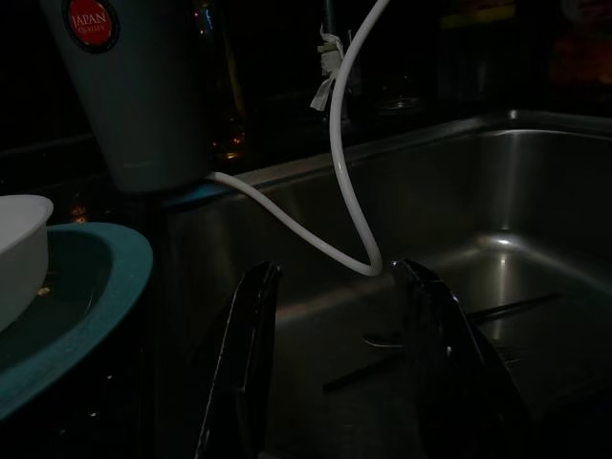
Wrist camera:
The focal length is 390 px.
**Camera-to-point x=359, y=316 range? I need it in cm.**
51.5 cm

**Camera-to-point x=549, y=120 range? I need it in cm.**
53.1 cm

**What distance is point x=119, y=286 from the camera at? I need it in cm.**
20.7 cm

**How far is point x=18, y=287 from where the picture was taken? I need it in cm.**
19.7 cm

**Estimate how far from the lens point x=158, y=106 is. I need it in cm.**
36.9 cm

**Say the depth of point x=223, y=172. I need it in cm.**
45.7 cm

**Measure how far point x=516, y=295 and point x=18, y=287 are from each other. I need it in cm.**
53.8 cm

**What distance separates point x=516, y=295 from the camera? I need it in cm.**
52.0 cm

